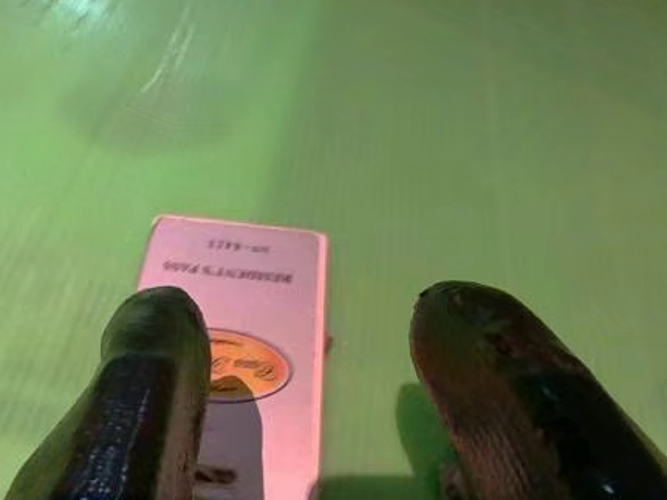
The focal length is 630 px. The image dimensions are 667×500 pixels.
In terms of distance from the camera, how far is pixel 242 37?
235 mm

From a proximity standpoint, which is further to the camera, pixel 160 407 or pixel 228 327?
pixel 228 327

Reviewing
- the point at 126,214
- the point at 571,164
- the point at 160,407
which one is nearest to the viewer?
the point at 160,407

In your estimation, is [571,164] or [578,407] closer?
[578,407]

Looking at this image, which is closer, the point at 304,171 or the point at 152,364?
the point at 152,364

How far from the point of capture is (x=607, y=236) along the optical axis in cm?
20.0

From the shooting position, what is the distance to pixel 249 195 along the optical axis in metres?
0.18

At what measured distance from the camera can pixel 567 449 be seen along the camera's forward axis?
0.215 ft

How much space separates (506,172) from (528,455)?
152 mm

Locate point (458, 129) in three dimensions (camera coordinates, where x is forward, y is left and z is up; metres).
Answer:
(0.220, -0.042, 0.041)

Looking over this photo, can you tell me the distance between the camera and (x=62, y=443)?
0.06 metres

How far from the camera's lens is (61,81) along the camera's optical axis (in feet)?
0.67

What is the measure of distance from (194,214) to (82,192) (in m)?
0.03

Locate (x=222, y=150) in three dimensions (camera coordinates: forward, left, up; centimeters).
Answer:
(19.5, 3.5, 3.1)

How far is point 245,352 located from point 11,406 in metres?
0.05

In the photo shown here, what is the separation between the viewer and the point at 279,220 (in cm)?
17.9

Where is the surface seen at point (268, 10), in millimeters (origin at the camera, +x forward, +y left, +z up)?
(250, 26, 95)

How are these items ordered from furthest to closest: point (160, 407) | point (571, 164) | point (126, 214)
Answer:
point (571, 164) > point (126, 214) > point (160, 407)

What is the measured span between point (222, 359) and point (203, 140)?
0.09 m

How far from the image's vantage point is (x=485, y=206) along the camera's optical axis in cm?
19.8

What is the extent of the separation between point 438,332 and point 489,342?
1.4 cm

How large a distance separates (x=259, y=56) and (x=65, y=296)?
120mm

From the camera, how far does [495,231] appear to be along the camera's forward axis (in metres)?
0.19
